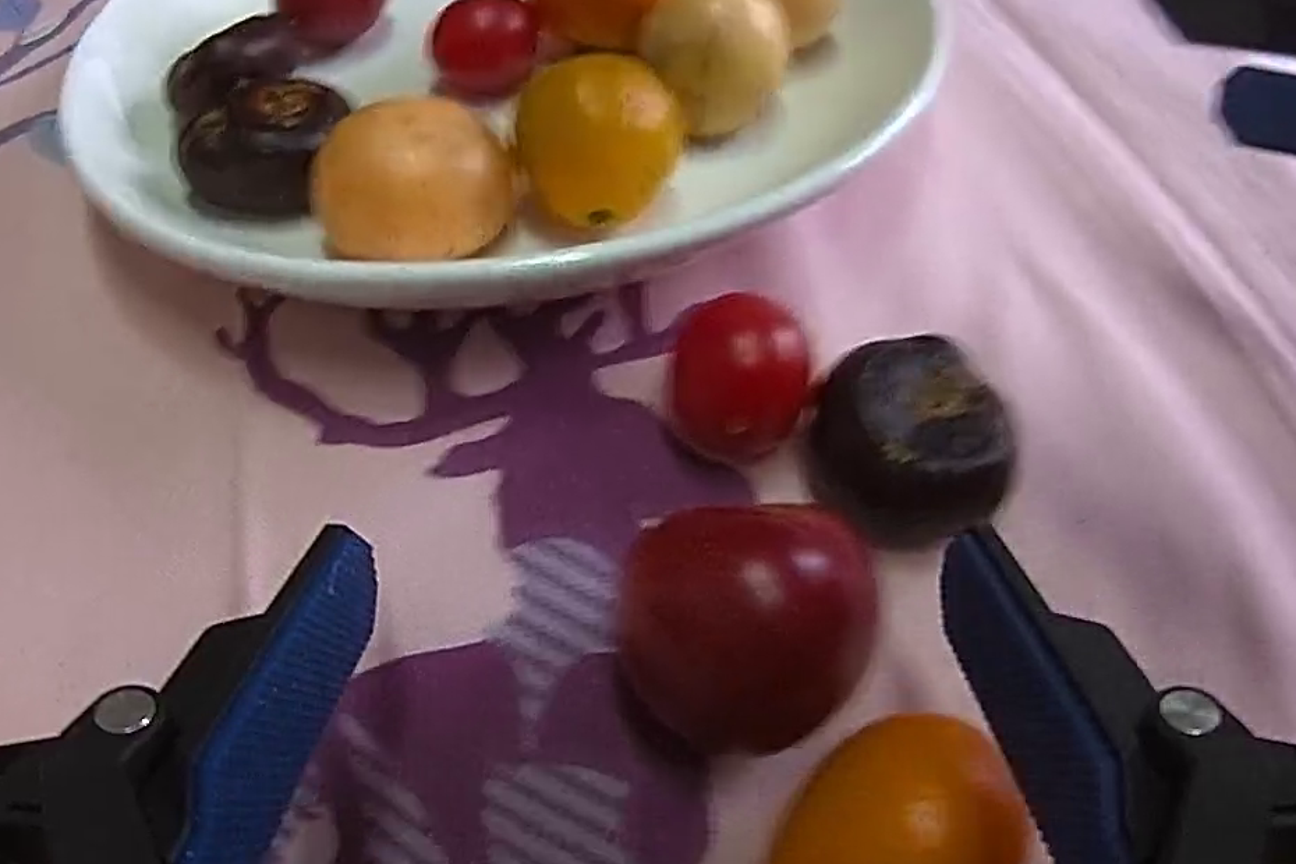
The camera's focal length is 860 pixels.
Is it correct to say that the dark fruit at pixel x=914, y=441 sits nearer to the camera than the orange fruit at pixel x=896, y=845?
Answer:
No
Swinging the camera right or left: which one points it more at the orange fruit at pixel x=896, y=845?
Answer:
Right
